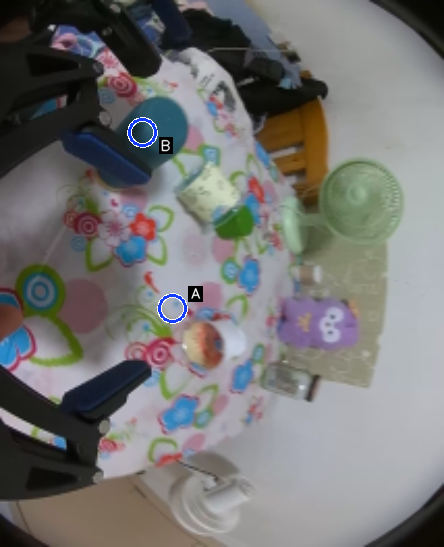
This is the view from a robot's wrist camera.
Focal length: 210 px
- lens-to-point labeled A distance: 0.274 m
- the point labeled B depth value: 0.123 m
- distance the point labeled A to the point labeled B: 0.213 m
